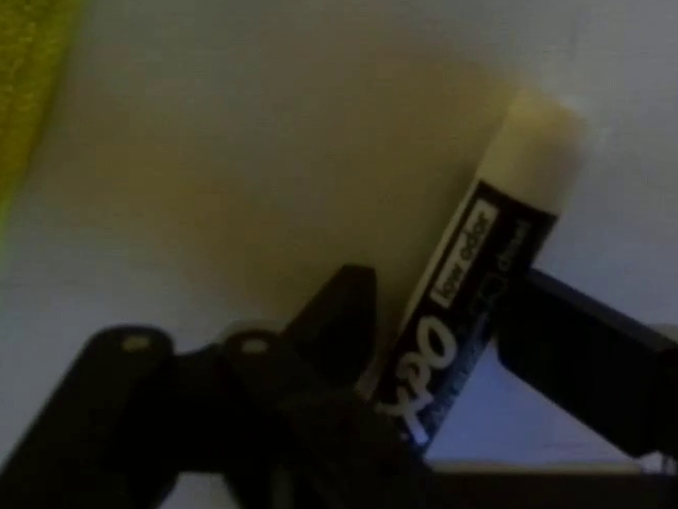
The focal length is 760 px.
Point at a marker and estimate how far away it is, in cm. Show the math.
Location: (503, 220)
Edges: (436, 249), (511, 288)
Span in pixels = √((511 - 436)² + (288 - 249)²) = 85 px
Actual span ≈ 1.5 cm
Depth = focal length · actual span / span in pixels = 760 · 1.5 / 85 = 13.4 cm
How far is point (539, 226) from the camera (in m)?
0.137
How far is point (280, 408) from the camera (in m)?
0.105
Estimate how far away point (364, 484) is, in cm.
8.7
